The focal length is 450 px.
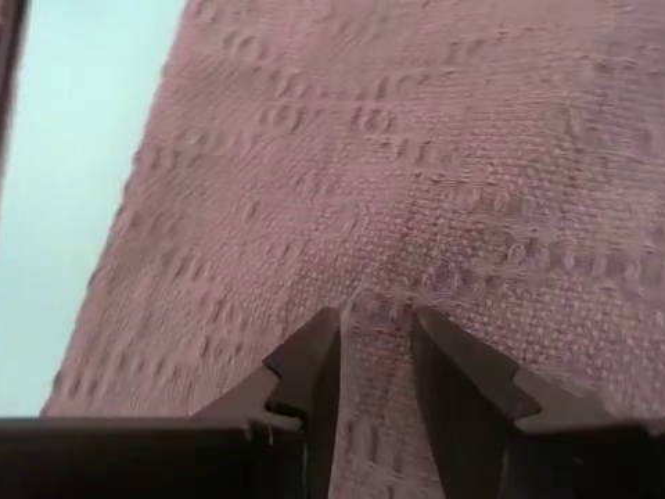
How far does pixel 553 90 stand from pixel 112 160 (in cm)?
14.7

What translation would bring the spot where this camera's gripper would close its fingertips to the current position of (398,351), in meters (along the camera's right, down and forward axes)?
(0.007, 0.007, 0.007)

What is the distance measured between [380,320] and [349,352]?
0.038 feet

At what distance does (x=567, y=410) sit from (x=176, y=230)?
0.411ft

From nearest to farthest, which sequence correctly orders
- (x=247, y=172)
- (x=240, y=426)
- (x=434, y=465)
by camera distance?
(x=240, y=426)
(x=434, y=465)
(x=247, y=172)

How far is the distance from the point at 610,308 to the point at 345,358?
65mm

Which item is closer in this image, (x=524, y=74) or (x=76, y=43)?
(x=524, y=74)

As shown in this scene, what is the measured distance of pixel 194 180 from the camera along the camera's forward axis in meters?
0.153

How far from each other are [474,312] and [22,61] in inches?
8.60

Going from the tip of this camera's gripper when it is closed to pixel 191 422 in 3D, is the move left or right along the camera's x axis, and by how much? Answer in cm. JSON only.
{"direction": "left", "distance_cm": 2.1}

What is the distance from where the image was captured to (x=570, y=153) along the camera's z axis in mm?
117

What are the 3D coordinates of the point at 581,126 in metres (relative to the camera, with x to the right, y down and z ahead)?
(0.066, -0.032, 0.119)

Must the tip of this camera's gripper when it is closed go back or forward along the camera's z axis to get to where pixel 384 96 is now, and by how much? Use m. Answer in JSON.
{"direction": "forward", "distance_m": 0.031}

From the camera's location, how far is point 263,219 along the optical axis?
0.461 ft

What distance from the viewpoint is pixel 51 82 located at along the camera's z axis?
0.612ft

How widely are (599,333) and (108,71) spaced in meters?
0.190

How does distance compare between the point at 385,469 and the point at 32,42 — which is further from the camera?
the point at 32,42

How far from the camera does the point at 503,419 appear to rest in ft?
0.199

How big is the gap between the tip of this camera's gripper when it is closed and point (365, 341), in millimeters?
11

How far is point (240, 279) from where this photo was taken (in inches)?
5.39

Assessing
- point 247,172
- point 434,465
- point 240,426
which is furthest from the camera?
point 247,172

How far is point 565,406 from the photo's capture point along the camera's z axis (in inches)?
2.41

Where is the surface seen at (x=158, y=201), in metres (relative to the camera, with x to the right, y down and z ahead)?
(-0.060, -0.016, 0.154)

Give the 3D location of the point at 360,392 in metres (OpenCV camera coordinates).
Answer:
(0.007, 0.037, 0.115)

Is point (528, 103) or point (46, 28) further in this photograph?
point (46, 28)

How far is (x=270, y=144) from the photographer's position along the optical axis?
5.83 inches

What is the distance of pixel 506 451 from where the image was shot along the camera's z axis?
6.0 centimetres
